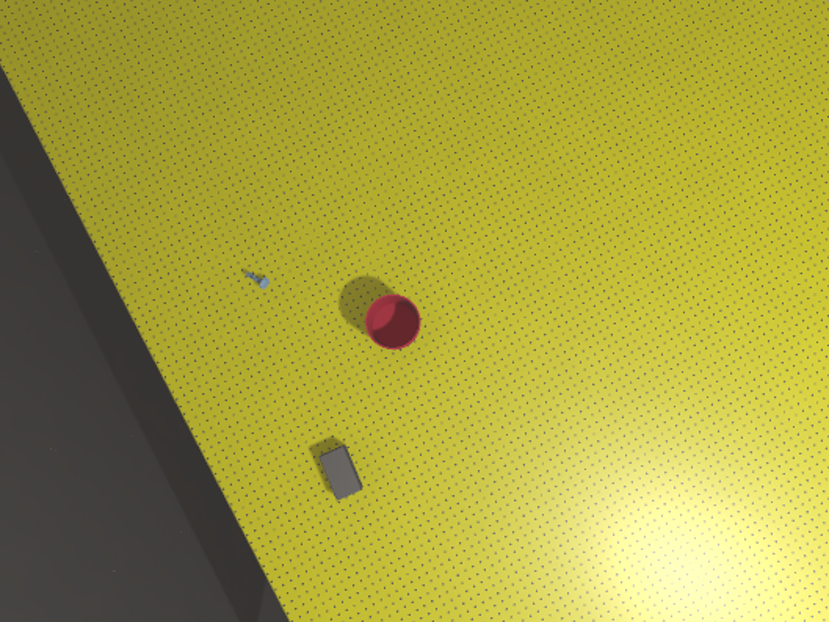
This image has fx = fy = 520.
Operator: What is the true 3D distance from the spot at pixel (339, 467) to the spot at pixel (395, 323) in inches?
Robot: 5.9
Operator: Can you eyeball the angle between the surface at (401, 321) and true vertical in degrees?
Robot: 90
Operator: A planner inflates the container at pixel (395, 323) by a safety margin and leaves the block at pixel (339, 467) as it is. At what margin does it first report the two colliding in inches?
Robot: 4.1
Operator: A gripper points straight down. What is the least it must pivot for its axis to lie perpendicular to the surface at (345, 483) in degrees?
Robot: 0
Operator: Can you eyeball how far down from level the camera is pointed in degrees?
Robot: 82
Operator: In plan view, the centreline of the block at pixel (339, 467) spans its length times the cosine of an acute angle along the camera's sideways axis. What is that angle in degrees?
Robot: 66
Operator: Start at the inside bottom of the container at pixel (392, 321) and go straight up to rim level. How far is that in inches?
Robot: 1.3
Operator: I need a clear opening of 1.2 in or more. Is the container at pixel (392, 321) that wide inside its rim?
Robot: Yes
